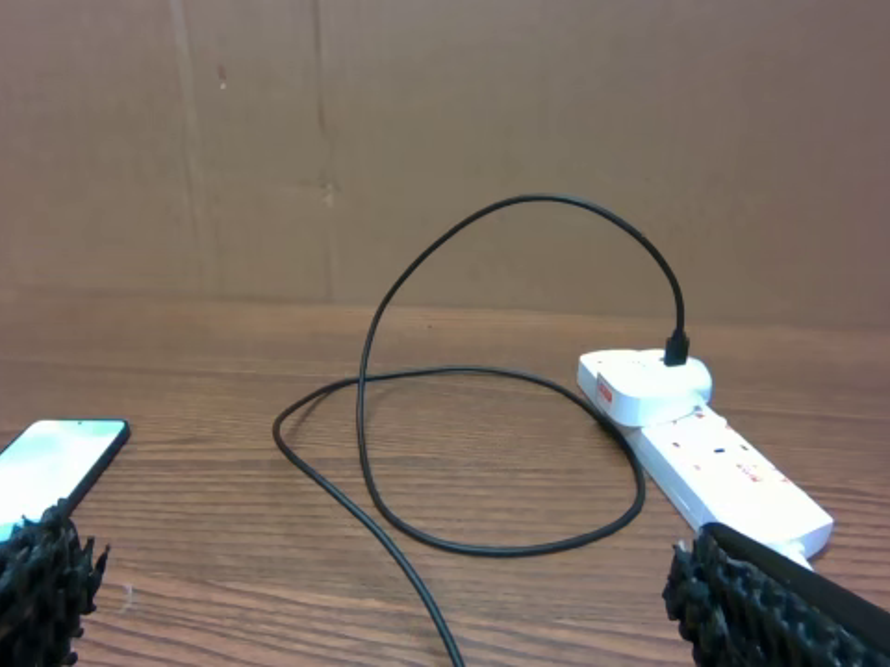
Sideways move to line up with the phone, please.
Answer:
233 millimeters to the left
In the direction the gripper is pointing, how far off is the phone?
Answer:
243 millimeters
